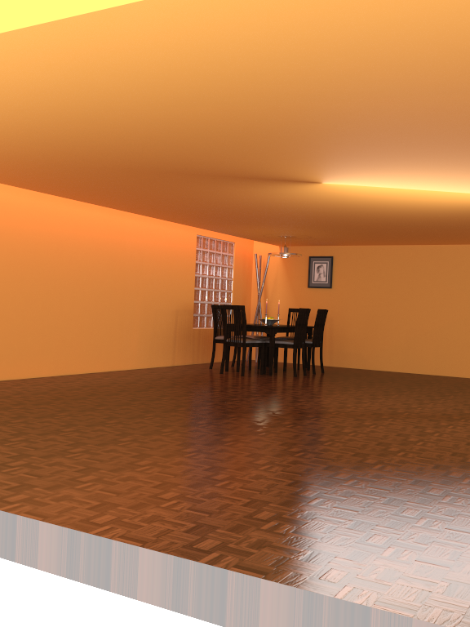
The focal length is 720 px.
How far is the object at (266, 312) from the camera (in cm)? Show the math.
Endpoints: (266, 298), (266, 324)
Physical span ~ 30.4 cm
Span in pixels = 324 - 298 = 26 px
Depth = focal length * physical span / span in pixels = 720 * 30.4 / 26 = 841.8 cm
